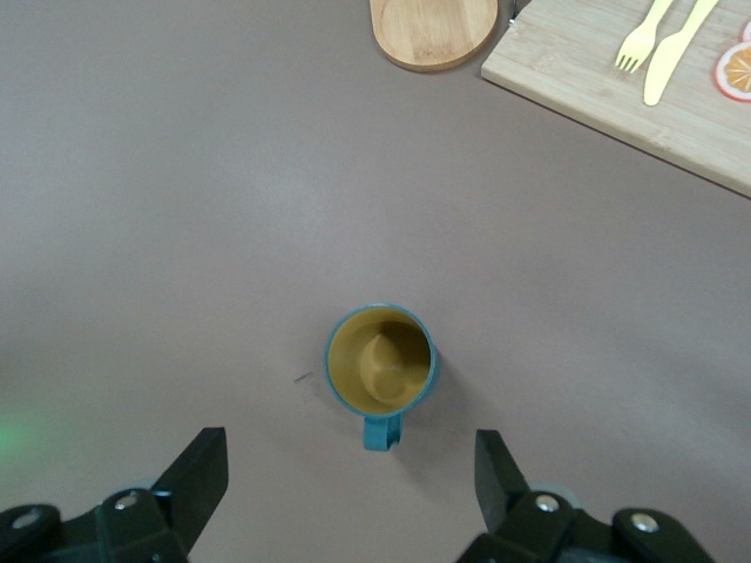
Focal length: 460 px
For the bamboo cutting board @ (x=554, y=58) to end up horizontally centred in the image, which way sideways does it need to move? Answer in JSON.
Answer: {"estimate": "left"}
Is the cup @ (x=381, y=354) to the left of the parallel jaws? Answer in JSON.
Answer: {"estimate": false}
In relation to the bamboo cutting board @ (x=554, y=58), is the handle @ (x=381, y=433) right or left in the image? Answer in JSON.
Answer: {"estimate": "left"}
